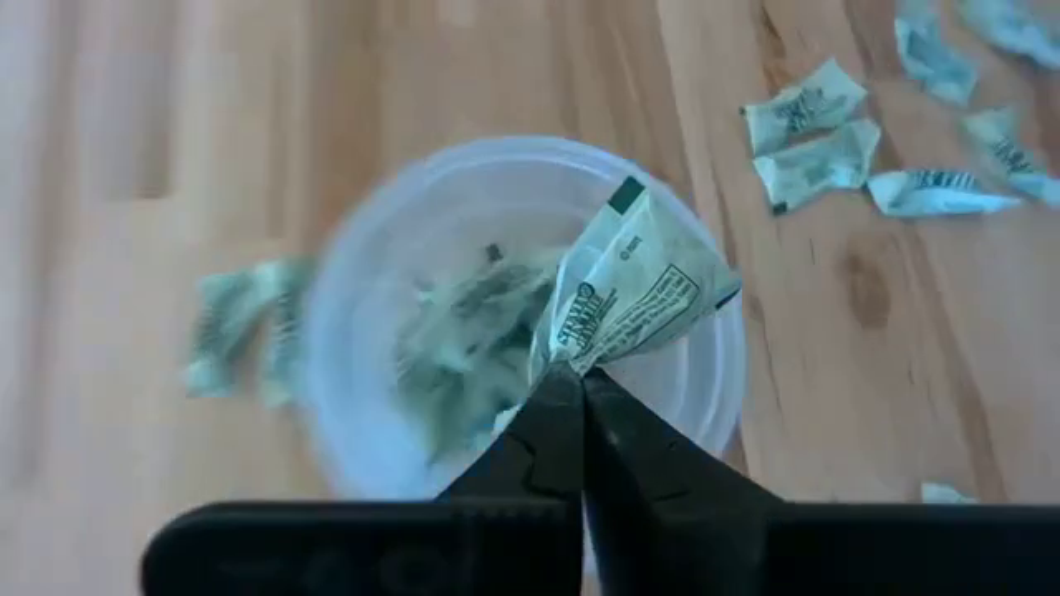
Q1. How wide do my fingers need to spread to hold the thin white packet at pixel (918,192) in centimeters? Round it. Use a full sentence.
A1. Edge to edge, the thin white packet at pixel (918,192) spans 2 cm.

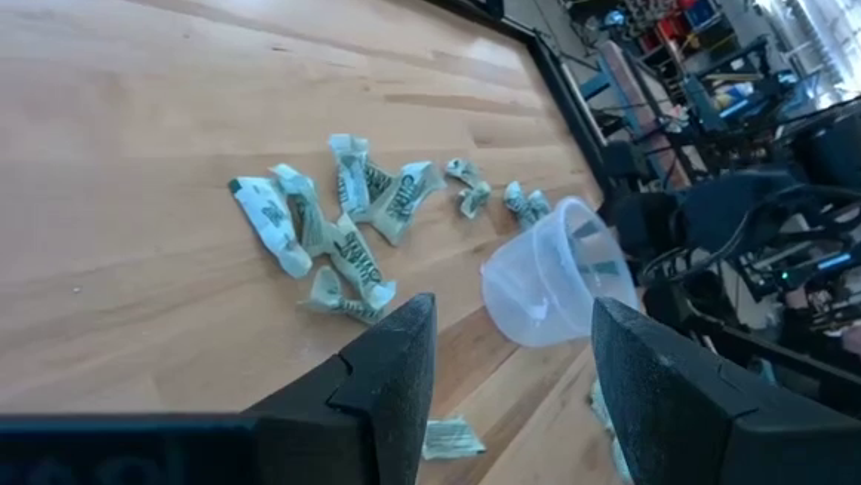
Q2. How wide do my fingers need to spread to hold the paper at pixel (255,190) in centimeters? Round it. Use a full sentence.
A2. Edge to edge, the paper at pixel (255,190) spans 2 cm.

